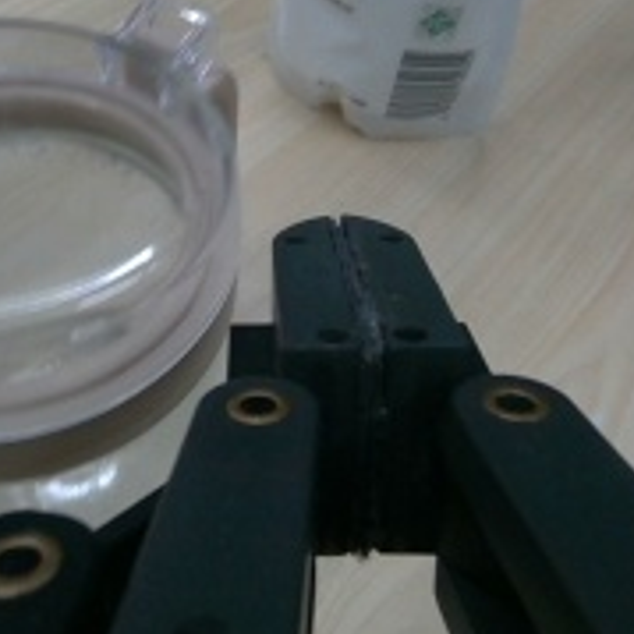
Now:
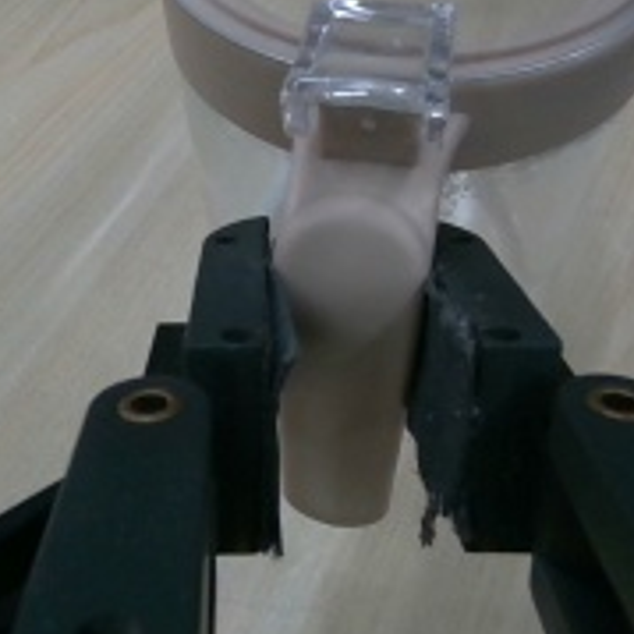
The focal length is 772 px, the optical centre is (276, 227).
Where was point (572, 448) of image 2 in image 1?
on the gripper
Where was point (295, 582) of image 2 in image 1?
out of view
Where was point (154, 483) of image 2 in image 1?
on the gripper
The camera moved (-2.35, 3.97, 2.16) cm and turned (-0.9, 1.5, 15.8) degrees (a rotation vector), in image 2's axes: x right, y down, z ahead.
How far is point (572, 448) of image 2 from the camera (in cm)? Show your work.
Match in image 1: it moves with the camera, so can't triangulate
Estimated depth: about 6.8 cm
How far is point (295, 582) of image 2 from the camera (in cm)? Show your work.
Match in image 1: out of view, so can't triangulate
Estimated depth: about 14.6 cm
